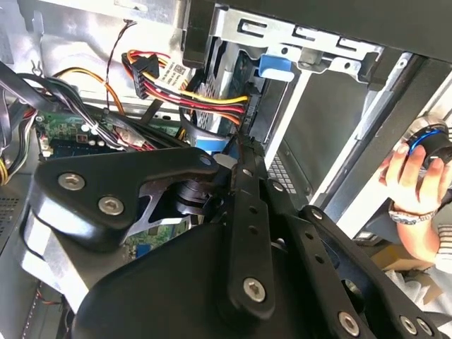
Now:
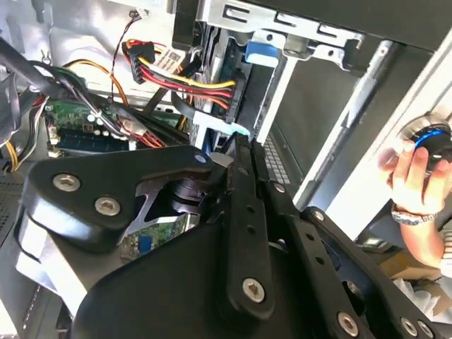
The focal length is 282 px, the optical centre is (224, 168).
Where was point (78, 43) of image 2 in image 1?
[69, 50]
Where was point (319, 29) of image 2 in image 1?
[339, 42]
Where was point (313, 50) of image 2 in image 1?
[328, 62]
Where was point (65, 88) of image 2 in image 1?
[59, 102]
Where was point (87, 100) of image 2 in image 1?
[82, 112]
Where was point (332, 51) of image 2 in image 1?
[348, 64]
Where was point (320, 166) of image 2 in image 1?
[332, 179]
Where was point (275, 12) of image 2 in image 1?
[293, 26]
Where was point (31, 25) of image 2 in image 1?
[20, 35]
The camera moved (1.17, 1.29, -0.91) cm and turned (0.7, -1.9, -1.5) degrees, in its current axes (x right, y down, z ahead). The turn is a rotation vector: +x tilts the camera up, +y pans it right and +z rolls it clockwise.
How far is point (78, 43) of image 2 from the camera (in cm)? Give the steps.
Same point in image 1: (69, 50)
Lens distortion: small
Without the rotation = (69, 50) rotated by (-0.7, 1.9, 1.5) degrees = (85, 52)
Disparity in y = 52 - 43 = 9 px, too small to triangulate
Depth ≈ 27.4 cm
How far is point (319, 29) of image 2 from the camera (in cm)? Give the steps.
Same point in image 1: (339, 42)
Lens distortion: small
Without the rotation = (339, 42) rotated by (-0.7, 1.9, 1.5) degrees = (353, 48)
Disparity in x = 353 - 319 = 34 px
Pixels from centre = 353 - 224 = 129 px
Depth = (focal length · move right - pixels from centre · move ahead) / disparity = (282 · 1.17 - 129 · (-0.91)) / 34 = (329.94 - (-117.39)) / 34 = 447.33 / 34 = 13.2 cm
